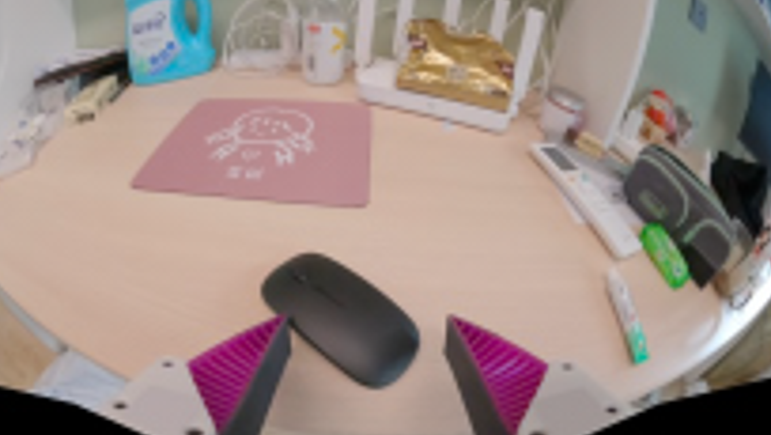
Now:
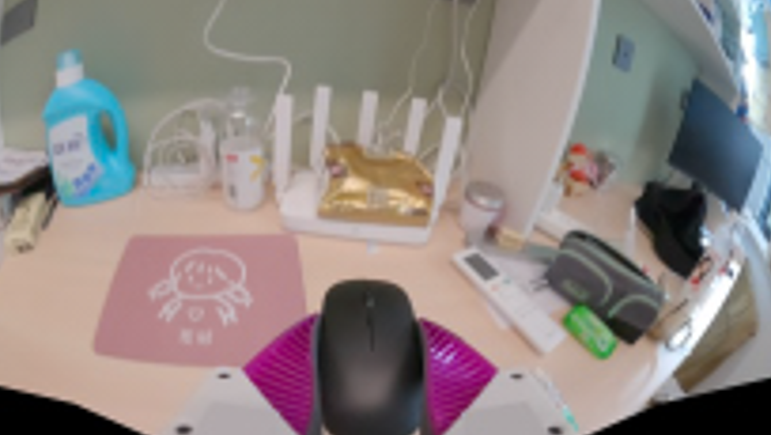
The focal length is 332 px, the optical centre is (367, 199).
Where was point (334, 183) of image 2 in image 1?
[414, 55]
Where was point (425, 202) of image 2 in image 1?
[505, 83]
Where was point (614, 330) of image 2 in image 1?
[687, 262]
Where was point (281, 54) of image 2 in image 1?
out of view
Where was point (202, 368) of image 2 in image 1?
[244, 201]
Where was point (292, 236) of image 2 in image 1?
[367, 107]
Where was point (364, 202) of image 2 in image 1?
[444, 76]
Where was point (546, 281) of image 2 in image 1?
[622, 194]
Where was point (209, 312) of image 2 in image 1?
[266, 153]
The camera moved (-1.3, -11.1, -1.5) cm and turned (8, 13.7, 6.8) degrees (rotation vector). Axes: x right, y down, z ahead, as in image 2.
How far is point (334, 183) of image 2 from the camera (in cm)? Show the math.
Match in image 1: (414, 55)
Lens distortion: too large to triangulate
Depth by eye ~ 44.6 cm
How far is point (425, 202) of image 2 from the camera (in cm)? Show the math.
Match in image 1: (505, 83)
Lens distortion: too large to triangulate
Depth by eye ~ 44.5 cm
